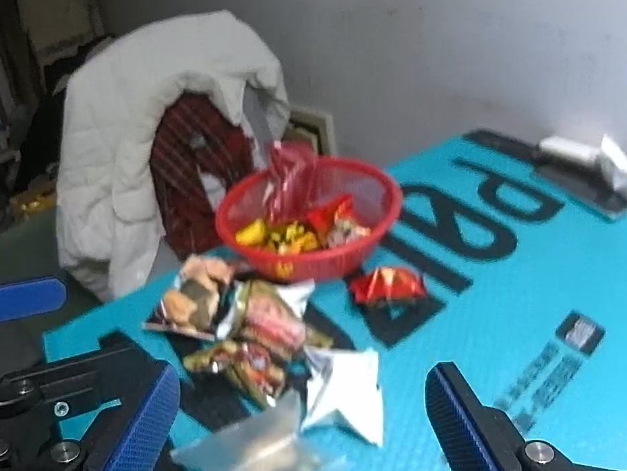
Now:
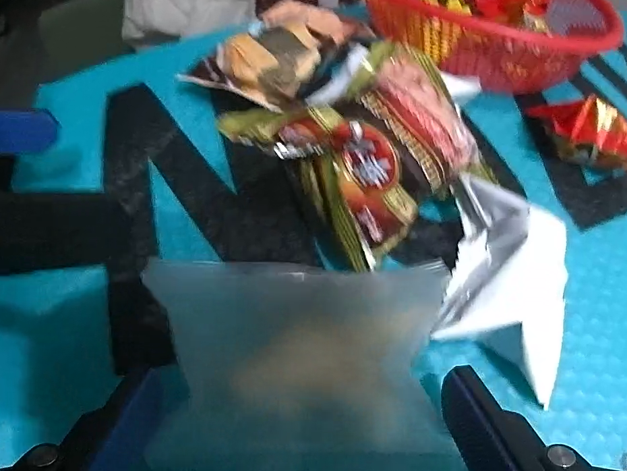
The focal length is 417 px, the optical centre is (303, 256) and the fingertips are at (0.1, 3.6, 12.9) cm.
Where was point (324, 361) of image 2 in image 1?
[262, 454]
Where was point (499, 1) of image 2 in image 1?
[321, 213]
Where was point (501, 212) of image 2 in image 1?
[324, 361]
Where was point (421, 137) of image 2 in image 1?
[275, 340]
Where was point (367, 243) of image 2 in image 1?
[268, 395]
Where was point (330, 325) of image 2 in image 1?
[261, 437]
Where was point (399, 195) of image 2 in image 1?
[274, 369]
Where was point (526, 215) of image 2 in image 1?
[332, 360]
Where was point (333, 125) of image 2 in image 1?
[235, 349]
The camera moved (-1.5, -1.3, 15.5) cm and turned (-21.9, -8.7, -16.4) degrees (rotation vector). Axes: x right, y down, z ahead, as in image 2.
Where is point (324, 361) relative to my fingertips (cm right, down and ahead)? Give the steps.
Same point in image 1: (262, 454)
Lens distortion: too large to triangulate
Depth ≈ 13.4 cm
Right of the camera = (x − centre x) × depth / focal length = (324 − 303) × 13.4 / 417 = 0.7 cm
Down from the camera = (y − centre y) × depth / focal length = (361 − 256) × 13.4 / 417 = 3.4 cm
Offset = (right, down, depth) − fingertips = (0.7, 3.4, 13.4) − (0.1, 3.6, 12.9) = (0.6, -0.2, 0.5) cm
Between the fingers? maybe
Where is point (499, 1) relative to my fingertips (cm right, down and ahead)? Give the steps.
Same point in image 1: (321, 213)
Lens distortion: too large to triangulate
Depth ≈ 21.0 cm
Right of the camera ≈ 12.6 cm
Down from the camera ≈ -16.4 cm
Offset = (right, down, depth) − fingertips = (12.6, -16.4, 21.0) − (0.1, 3.6, 12.9) = (12.5, -20.0, 8.1) cm
Between the fingers? no
